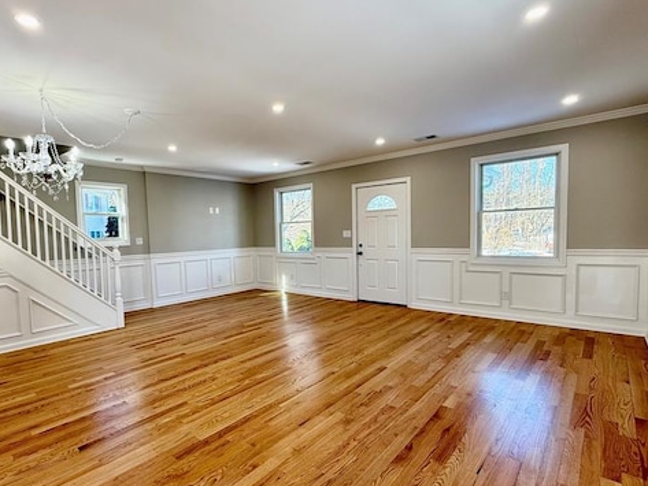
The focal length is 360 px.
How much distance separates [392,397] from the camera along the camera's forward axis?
274cm

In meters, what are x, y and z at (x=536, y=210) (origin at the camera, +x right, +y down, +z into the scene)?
(2.66, -0.40, 5.01)

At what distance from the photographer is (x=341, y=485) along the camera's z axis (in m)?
1.78

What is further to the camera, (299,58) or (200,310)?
(200,310)

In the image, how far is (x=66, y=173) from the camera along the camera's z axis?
314 centimetres

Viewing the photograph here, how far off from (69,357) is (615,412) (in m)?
4.67

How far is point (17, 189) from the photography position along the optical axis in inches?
145

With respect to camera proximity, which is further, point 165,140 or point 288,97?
point 165,140

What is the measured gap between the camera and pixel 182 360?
343 centimetres

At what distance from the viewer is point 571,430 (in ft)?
7.86

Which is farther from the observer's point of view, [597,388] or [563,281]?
[563,281]

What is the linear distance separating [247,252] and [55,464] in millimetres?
6162

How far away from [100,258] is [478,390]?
4696 mm

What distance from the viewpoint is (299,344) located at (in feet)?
13.1

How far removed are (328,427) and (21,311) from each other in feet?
12.5

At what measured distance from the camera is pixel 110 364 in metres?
3.27

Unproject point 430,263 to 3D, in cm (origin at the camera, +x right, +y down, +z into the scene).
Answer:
(158, 33, 576)

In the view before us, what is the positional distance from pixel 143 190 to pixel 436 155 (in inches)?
191

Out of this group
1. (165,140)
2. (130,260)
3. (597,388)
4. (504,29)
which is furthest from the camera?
(130,260)

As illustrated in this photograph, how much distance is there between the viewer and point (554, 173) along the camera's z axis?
4894 millimetres

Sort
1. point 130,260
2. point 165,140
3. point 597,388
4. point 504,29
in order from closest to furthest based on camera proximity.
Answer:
point 504,29 < point 597,388 < point 165,140 < point 130,260

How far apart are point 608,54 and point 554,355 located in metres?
2.59

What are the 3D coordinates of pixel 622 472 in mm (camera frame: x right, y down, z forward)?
(1493, 1177, 1997)
